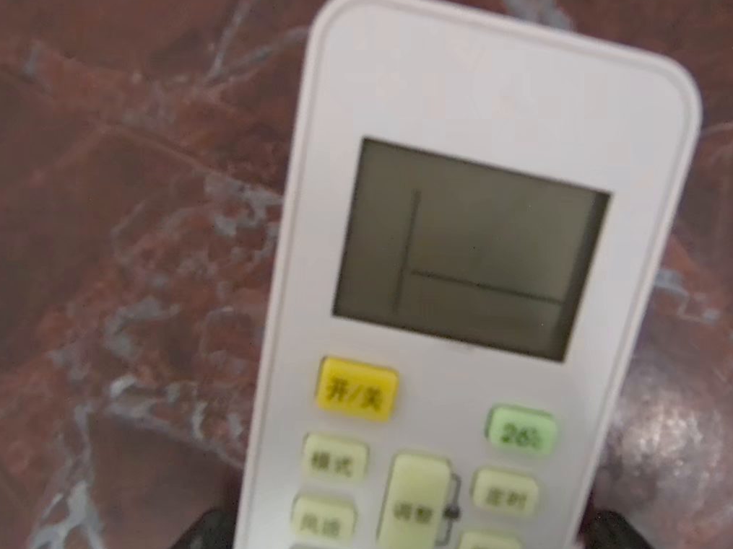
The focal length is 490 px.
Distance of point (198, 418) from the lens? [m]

Point (198, 418) sits 0.098 m from the camera.

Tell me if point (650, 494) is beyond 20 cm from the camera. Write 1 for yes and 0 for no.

0

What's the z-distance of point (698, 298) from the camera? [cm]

Relative to the camera, point (698, 298) sits at a depth of 8.5 cm.

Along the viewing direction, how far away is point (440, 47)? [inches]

The distance between the lens and point (440, 47) is 2.6 in.

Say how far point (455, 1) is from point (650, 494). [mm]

The distance from point (455, 1) to point (650, 494) is 95 mm.

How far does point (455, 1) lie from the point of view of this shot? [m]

The camera sees point (455, 1) at a depth of 0.078 m.

